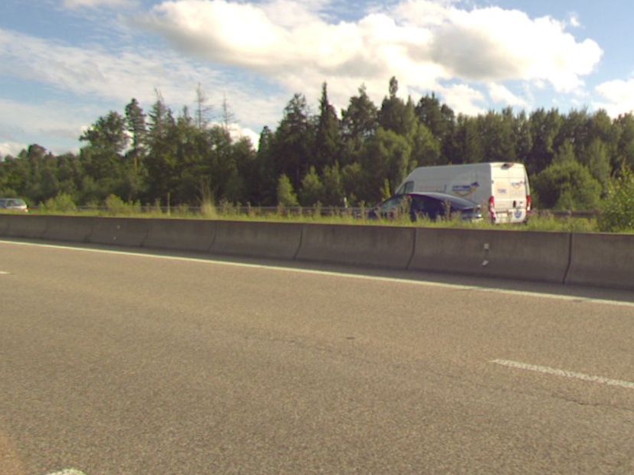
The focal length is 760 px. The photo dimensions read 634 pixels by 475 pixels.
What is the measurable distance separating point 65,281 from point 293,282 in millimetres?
4082

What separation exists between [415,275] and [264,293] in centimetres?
316

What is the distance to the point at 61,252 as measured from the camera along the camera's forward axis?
22111 mm

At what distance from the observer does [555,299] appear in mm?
10083

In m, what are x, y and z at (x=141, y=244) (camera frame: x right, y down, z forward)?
(-4.71, 0.13, 22.47)

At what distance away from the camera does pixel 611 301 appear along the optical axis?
9.78 meters

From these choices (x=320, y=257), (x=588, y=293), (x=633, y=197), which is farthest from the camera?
(x=320, y=257)

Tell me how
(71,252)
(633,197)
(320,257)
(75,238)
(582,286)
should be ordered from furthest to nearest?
(75,238), (71,252), (320,257), (633,197), (582,286)

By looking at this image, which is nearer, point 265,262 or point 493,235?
point 493,235

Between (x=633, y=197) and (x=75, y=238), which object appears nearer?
(x=633, y=197)

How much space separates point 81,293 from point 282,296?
3.16 m

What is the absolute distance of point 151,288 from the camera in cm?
1288

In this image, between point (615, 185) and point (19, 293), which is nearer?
point (615, 185)

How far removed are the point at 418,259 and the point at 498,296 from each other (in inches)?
142

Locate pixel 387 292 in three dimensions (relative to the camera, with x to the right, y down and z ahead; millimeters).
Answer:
(1063, 796, 11354)

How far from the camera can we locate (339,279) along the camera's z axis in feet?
44.0

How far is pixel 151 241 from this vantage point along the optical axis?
22197 mm

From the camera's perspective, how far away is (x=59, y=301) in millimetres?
11713

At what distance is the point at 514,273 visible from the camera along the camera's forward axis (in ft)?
40.1

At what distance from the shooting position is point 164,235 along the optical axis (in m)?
21.8

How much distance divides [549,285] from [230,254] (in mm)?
9234

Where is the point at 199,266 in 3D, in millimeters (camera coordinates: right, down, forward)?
(-2327, 564, 16532)

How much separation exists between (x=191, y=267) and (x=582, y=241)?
8525mm
